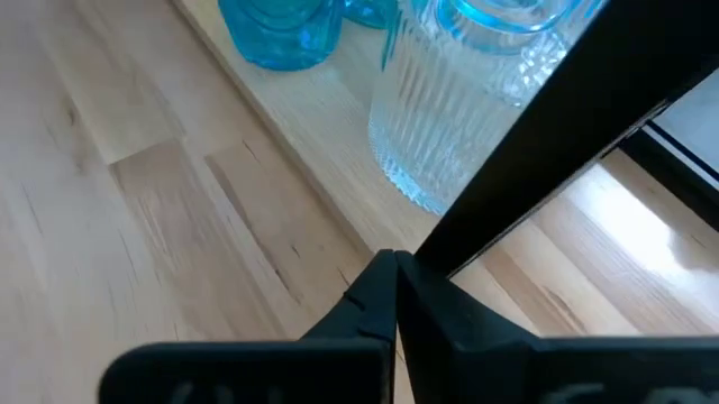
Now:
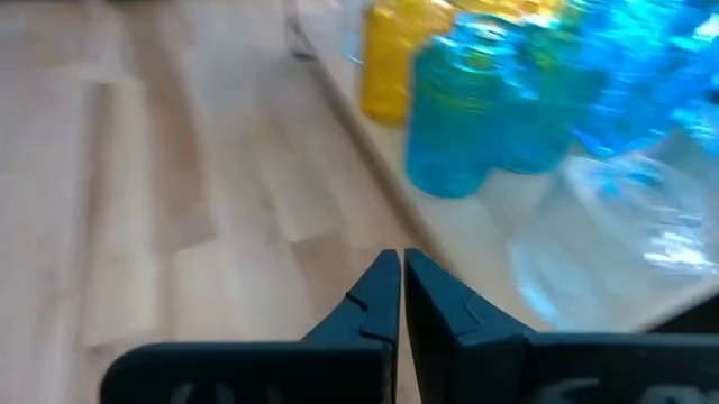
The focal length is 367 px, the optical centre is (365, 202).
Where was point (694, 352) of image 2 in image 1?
on the gripper
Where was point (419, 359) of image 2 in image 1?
on the gripper
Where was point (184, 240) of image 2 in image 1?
out of view
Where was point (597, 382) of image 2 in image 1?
on the gripper
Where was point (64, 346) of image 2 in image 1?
out of view
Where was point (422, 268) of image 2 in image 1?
on the gripper
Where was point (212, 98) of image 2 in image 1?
out of view
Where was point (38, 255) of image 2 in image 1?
out of view
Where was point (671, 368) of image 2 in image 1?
on the gripper
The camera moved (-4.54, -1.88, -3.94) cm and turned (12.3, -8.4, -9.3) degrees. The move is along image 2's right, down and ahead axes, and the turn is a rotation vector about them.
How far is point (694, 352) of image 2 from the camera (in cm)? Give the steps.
Match in image 1: it moves with the camera, so can't triangulate
Estimated depth: about 3.5 cm
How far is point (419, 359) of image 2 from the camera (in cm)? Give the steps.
Match in image 1: it moves with the camera, so can't triangulate
Estimated depth: about 8.2 cm
